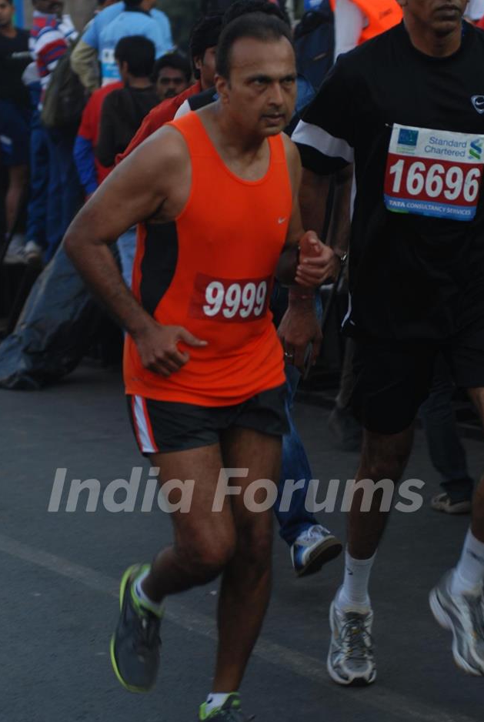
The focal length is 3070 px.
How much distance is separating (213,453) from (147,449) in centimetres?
19

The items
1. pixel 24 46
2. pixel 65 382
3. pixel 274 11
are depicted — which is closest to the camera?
pixel 274 11

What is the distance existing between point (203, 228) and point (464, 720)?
1.58 metres

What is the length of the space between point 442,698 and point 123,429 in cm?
834

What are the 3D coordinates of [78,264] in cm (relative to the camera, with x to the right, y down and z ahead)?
(-41, -24, 779)

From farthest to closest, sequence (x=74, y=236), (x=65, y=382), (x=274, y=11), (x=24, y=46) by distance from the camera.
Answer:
(x=24, y=46)
(x=65, y=382)
(x=274, y=11)
(x=74, y=236)

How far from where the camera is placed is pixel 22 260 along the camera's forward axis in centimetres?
2324

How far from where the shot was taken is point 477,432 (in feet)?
52.0

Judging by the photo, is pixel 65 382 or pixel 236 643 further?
pixel 65 382

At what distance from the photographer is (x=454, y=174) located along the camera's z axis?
27.5 feet

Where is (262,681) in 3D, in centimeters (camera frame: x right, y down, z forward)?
(6, 94, 900)

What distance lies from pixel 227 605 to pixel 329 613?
77.6 inches

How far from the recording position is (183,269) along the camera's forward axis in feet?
25.4

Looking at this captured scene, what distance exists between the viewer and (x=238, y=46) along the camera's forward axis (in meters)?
7.66

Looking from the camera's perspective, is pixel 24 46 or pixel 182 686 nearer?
pixel 182 686

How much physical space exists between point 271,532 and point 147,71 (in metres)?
11.0

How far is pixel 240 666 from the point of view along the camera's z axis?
8.00 metres

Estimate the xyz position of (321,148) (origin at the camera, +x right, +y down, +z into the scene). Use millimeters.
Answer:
(226, -604, 8746)

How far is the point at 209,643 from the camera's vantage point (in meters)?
9.70

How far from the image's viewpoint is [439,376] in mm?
12822

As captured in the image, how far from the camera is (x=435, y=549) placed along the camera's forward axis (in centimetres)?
1188

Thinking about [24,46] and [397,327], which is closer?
[397,327]

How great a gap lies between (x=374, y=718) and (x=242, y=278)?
4.41ft
